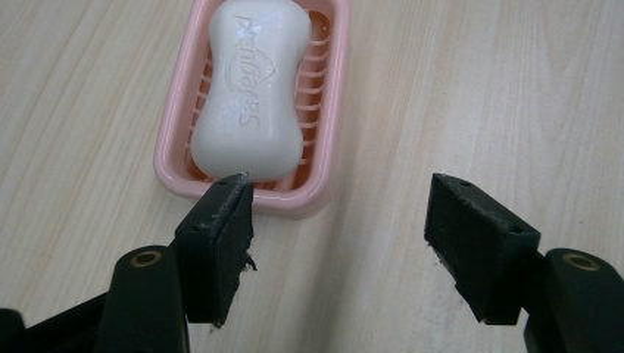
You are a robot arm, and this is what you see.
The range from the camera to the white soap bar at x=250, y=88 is 13.8 cm.
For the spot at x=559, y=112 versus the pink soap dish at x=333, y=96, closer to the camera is the pink soap dish at x=333, y=96.
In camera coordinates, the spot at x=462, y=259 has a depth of 8.2 cm.
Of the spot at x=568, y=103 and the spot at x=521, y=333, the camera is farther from the spot at x=568, y=103.
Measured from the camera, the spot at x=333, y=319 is 16.0 cm away.
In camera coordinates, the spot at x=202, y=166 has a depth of 14.3 cm.
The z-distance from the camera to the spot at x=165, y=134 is 15.4 cm.
